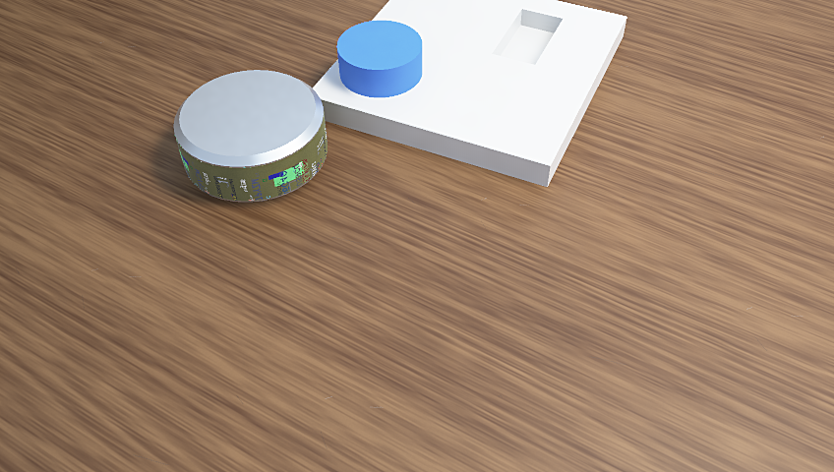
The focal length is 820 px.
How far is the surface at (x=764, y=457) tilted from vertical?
90 degrees
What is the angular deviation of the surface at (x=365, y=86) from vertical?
0 degrees
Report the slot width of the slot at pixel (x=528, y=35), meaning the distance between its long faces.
3.0 cm
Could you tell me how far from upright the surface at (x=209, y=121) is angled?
90 degrees
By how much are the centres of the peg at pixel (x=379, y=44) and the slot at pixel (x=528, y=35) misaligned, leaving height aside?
10.4 cm
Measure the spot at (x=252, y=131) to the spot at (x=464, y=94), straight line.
13.3 cm
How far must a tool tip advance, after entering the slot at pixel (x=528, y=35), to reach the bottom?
1.3 cm
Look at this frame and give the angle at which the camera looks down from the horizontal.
48 degrees
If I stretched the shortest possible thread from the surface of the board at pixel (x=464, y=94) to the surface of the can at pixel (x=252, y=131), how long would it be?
0.4 cm
